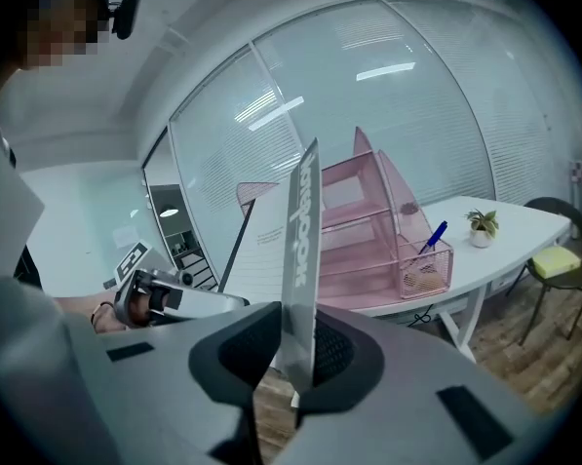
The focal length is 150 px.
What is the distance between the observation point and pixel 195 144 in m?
1.001

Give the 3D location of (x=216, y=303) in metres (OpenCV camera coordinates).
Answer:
(-0.061, 0.059, 0.107)

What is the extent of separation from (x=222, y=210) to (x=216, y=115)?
0.747 m

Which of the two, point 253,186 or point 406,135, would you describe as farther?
point 406,135

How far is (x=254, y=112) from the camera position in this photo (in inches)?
30.70

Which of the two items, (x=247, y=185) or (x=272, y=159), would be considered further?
(x=272, y=159)

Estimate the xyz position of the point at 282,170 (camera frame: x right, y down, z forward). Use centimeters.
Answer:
(-5.1, -36.7, 82.3)

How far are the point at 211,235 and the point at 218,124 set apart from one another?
0.892m

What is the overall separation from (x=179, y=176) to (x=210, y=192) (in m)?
0.459

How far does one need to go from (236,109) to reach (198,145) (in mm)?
448

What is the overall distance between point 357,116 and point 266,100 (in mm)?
561

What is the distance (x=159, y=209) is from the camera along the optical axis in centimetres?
273.7

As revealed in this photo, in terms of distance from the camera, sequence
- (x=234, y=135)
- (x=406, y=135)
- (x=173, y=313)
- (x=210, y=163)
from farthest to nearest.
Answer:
1. (x=210, y=163)
2. (x=234, y=135)
3. (x=406, y=135)
4. (x=173, y=313)

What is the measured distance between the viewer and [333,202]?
718mm

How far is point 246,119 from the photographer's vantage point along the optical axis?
81.1 centimetres

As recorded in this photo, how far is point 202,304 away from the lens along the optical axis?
0.343 feet

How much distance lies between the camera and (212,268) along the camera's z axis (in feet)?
4.168

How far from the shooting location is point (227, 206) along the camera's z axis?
1023mm

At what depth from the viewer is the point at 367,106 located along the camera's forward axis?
0.574 metres

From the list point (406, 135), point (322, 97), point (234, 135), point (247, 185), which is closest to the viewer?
point (247, 185)

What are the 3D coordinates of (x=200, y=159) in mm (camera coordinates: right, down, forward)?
(-740, -599, 1015)

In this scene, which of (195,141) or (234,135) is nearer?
(234,135)

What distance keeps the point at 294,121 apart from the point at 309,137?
0.139 metres
